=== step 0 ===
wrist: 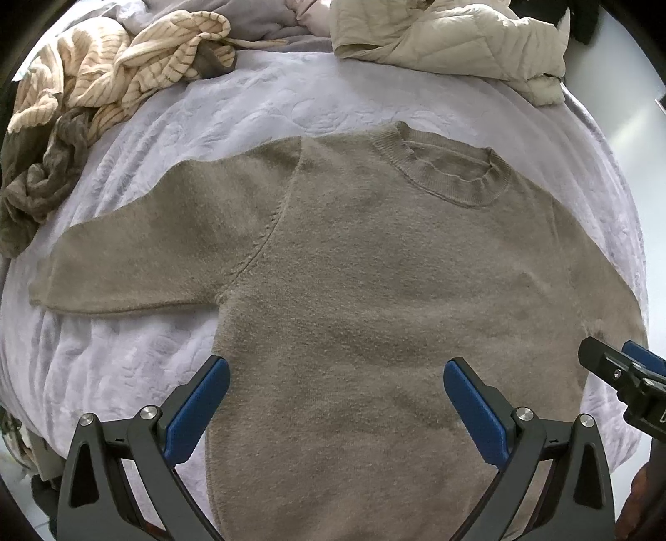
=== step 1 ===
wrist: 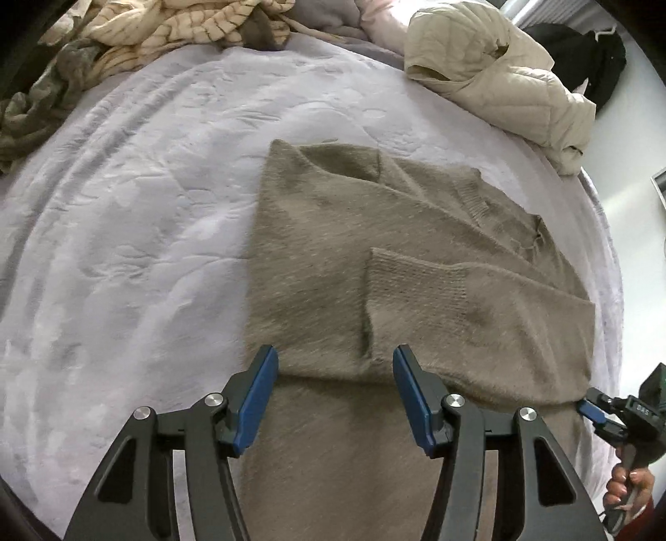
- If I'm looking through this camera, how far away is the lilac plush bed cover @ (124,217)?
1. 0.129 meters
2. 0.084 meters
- 1
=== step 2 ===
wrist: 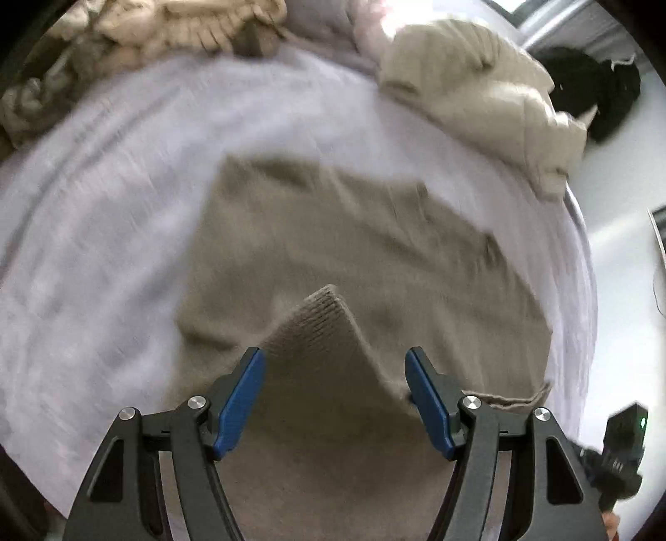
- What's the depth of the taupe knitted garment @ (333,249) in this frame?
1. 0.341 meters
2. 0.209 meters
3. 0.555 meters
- 2
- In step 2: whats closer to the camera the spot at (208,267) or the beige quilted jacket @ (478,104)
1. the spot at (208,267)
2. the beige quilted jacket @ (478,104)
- 1
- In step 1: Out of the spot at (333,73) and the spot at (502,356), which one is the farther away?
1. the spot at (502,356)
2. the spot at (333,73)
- 2
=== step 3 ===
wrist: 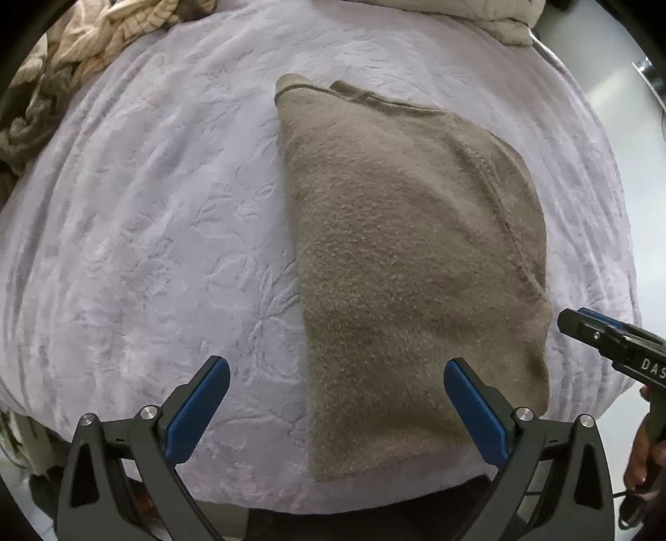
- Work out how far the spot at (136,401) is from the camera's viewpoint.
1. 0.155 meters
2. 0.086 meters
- 1
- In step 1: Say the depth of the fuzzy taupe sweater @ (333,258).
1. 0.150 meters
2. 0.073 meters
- 1
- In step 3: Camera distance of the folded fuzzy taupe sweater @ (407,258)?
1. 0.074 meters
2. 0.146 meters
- 2
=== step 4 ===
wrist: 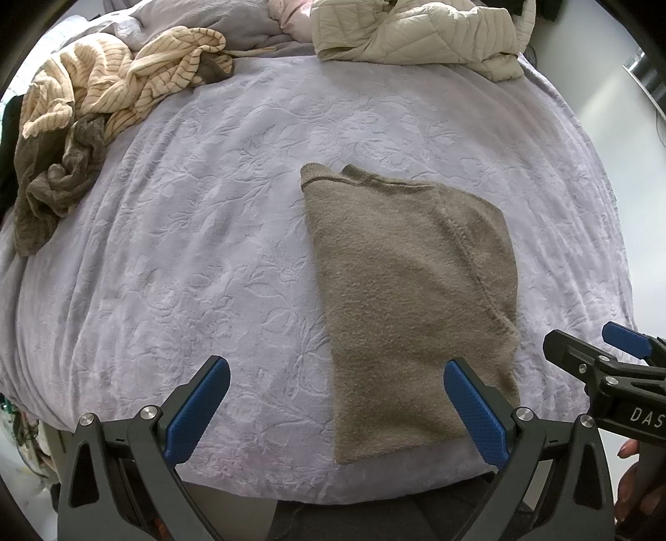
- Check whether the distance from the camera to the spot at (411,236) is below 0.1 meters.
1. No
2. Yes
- 1
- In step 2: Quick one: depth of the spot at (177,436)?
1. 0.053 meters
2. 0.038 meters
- 1
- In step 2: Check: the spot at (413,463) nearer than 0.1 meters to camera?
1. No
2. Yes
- 1
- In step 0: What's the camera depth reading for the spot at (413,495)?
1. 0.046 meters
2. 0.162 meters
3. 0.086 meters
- 2
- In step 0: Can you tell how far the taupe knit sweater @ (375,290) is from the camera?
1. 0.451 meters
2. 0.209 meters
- 2
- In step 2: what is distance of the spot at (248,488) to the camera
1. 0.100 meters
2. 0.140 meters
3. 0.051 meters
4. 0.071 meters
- 2
